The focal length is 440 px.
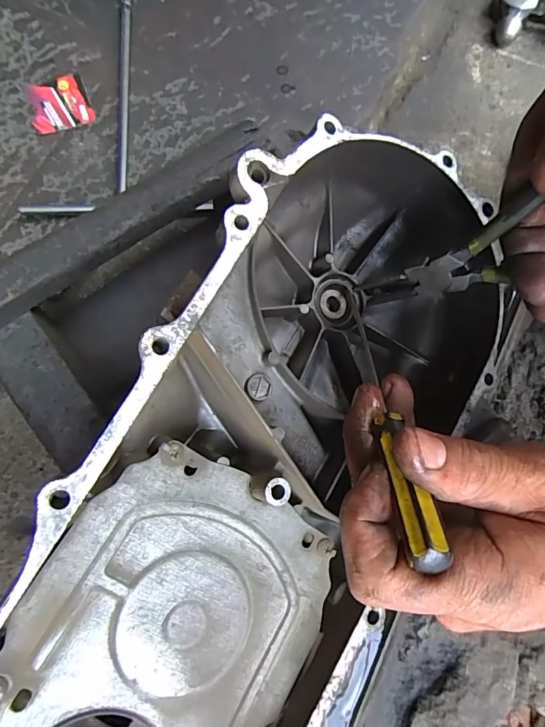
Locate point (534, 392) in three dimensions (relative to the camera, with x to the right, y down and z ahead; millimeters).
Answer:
(265, 29, 444)

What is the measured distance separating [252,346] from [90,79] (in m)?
0.456

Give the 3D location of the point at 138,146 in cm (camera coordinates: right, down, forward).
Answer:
(-14.3, -23.3, 47.0)

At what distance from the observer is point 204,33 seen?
50.8 cm

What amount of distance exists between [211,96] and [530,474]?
1.632 feet

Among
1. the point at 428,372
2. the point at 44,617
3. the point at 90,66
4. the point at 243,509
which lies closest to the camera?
the point at 44,617

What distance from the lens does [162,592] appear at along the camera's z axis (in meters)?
0.185

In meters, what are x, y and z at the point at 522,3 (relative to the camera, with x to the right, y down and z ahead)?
(0.284, -0.408, 0.498)

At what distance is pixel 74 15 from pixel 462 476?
25.61 inches

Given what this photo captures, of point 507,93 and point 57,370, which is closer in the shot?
point 57,370

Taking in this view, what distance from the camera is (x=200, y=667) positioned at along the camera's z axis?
18.8 cm

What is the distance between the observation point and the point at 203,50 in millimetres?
500

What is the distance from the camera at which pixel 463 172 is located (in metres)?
0.486

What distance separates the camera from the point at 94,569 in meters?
0.176

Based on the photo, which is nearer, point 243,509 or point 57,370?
point 243,509

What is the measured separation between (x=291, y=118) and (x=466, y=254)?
1.114 feet

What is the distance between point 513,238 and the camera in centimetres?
20.9

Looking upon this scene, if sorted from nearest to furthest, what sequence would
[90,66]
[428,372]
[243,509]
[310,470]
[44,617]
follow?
[44,617], [243,509], [310,470], [428,372], [90,66]

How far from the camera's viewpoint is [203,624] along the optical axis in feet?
0.622

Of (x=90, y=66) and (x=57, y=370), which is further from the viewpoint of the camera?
(x=90, y=66)

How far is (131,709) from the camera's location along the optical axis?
0.581ft

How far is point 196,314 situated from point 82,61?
1.586 feet

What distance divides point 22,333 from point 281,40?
449 mm
